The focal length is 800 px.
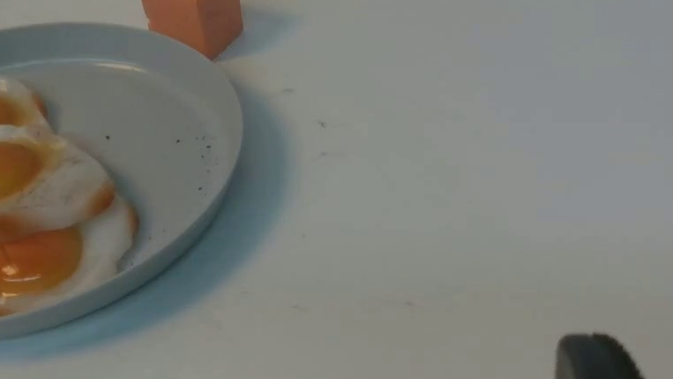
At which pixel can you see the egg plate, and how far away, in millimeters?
(171, 125), 366 millimeters

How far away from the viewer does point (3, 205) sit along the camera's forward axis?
1.018ft

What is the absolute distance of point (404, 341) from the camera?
0.919 ft

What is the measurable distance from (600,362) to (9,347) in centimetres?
24.1

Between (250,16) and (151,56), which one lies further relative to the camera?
(250,16)

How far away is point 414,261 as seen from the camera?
1.008 ft

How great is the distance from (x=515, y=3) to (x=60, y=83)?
244 millimetres

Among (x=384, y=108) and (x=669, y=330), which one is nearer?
(x=669, y=330)

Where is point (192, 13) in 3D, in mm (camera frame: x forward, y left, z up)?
(395, 70, 86)

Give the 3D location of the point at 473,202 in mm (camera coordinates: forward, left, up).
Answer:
(330, -57, -5)

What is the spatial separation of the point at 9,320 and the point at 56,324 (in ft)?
0.06

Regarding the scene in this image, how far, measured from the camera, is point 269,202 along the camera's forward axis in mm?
336

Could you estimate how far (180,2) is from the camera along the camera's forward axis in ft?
1.29

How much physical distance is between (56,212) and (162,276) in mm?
47

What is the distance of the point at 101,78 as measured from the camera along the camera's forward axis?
1.294 ft

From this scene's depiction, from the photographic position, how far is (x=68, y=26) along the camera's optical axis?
0.40 meters

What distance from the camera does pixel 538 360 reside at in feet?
0.89

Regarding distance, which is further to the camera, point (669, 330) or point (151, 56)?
point (151, 56)
